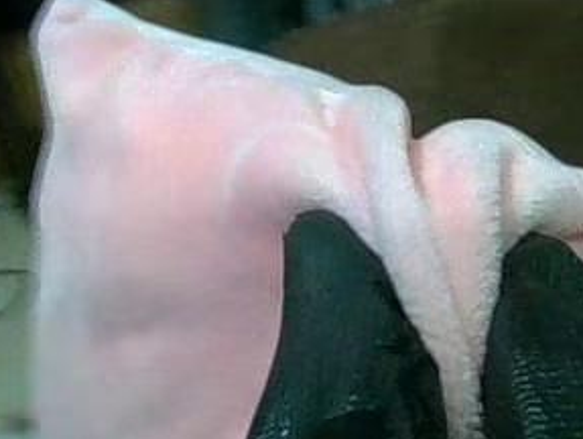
(1) Could you figure out which of the surface at (527, 242) and the surface at (204, 385) is farther away?
[a] the surface at (204, 385)
[b] the surface at (527, 242)
Solution: a
(2) How far from the camera would you say the surface at (535, 232) is?
[a] 3.4 inches
[b] 6.3 inches
Solution: a
(3) Where along the depth axis is the surface at (196, 208), counting from the camera?
[a] 11.2 inches
[b] 4.8 inches
[c] 7.4 inches
Solution: b
(4) From the camera's point of view, is the surface at (234, 84) or the surface at (403, 226) farther away?
[a] the surface at (403, 226)
[b] the surface at (234, 84)
Solution: b
(5) Looking at this photo, what's the depth of the surface at (376, 259)?
[a] 3.1 inches
[b] 1.7 inches
Solution: a
